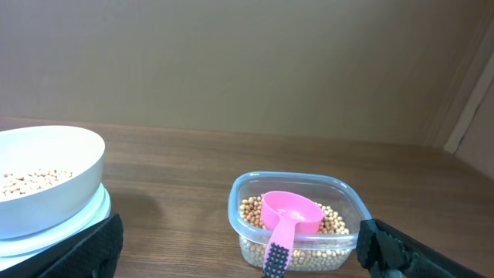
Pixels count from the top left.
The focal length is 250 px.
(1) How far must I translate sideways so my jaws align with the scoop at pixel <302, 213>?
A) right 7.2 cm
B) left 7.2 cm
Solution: A) right 7.2 cm
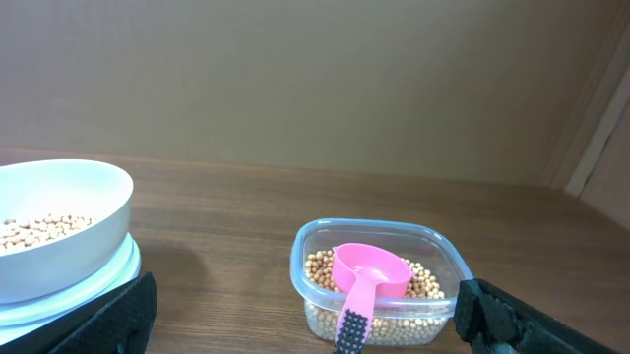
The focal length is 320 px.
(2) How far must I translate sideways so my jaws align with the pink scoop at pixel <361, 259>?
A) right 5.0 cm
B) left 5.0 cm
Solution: A) right 5.0 cm
